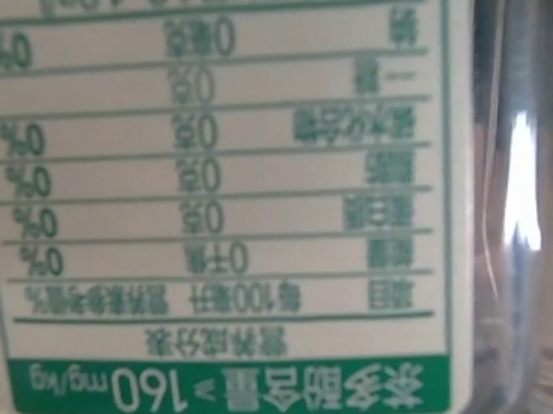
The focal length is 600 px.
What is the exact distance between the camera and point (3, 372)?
59 millimetres

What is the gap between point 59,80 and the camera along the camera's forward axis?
0.182ft

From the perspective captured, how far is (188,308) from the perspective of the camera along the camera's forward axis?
5.8cm

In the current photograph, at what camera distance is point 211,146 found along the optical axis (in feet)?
0.18

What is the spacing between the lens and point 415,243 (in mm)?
55

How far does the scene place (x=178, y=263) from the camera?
0.188ft

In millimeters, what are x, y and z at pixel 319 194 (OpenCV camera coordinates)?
(4, -1, 55)

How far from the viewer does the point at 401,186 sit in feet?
0.18

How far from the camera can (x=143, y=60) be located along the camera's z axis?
0.178 ft

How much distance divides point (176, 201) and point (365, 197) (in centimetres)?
1.8

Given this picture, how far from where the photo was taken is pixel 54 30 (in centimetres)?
5.5

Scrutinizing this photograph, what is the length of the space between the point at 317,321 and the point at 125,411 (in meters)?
0.02

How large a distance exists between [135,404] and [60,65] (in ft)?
0.11

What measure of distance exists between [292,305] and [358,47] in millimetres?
24

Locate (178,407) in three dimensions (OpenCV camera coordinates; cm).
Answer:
(-1.0, 2.0, 5.9)

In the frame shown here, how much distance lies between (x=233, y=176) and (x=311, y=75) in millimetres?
11

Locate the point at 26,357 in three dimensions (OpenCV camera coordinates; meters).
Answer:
(-0.025, 0.015, 0.059)
